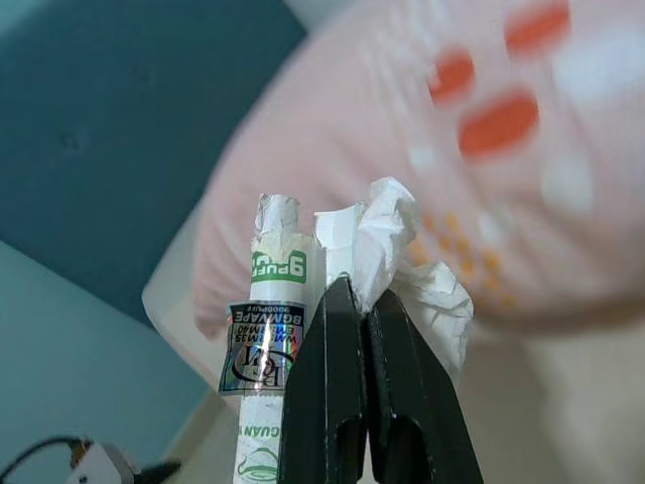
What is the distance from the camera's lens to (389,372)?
72 millimetres

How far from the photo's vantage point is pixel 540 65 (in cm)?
17.2

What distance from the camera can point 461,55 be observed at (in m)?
0.208

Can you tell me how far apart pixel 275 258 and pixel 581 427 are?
6.99 inches

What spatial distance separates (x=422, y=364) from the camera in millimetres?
77

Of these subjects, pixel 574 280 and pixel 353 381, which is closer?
pixel 353 381

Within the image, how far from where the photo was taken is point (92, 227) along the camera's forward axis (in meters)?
0.875

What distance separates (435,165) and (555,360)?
4.77 inches

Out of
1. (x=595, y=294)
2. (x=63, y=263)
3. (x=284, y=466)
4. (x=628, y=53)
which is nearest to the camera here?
(x=284, y=466)

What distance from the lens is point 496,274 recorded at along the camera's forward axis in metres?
0.201

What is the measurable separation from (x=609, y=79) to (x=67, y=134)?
0.976 meters

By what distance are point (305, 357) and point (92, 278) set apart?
0.933 meters

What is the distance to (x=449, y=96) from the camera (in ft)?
0.680

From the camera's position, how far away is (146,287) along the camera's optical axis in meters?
0.899

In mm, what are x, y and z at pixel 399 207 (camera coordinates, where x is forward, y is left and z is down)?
(117, -22, -9)

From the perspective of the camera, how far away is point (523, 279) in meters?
0.195

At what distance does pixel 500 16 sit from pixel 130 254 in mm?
891

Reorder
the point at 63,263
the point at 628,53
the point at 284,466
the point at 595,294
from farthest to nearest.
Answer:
1. the point at 63,263
2. the point at 595,294
3. the point at 628,53
4. the point at 284,466

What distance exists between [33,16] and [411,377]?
110.0 centimetres

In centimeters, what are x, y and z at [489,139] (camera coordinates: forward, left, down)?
(18.8, -7.7, -4.5)

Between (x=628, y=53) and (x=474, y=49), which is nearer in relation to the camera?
(x=628, y=53)

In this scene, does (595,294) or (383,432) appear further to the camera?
(595,294)

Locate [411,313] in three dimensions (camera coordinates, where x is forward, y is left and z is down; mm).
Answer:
(116, -25, 22)
